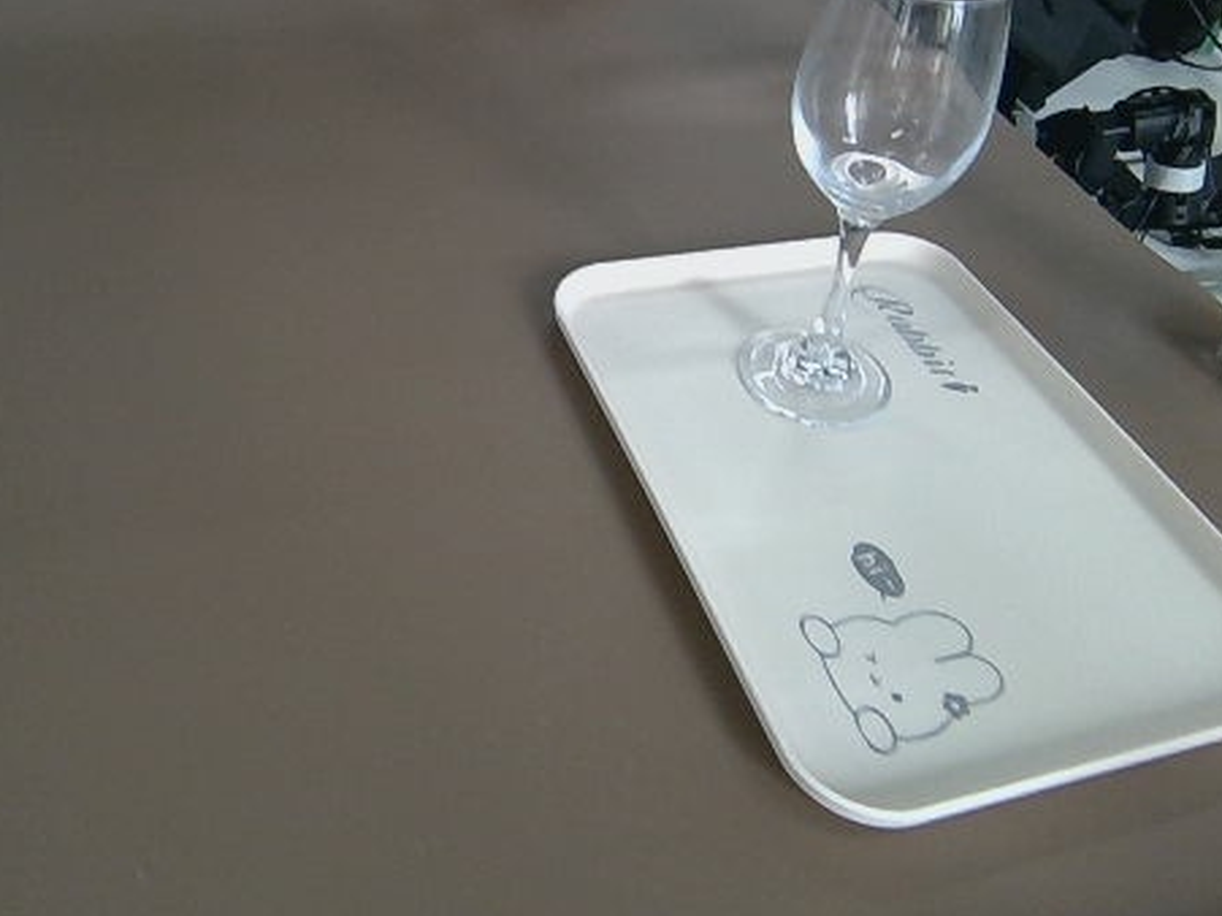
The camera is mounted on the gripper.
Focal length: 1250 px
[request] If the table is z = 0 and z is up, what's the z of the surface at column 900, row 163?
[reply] 137 mm
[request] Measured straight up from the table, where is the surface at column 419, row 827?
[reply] 0 mm
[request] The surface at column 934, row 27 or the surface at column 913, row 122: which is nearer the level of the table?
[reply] The surface at column 913, row 122
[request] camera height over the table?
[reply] 365 mm
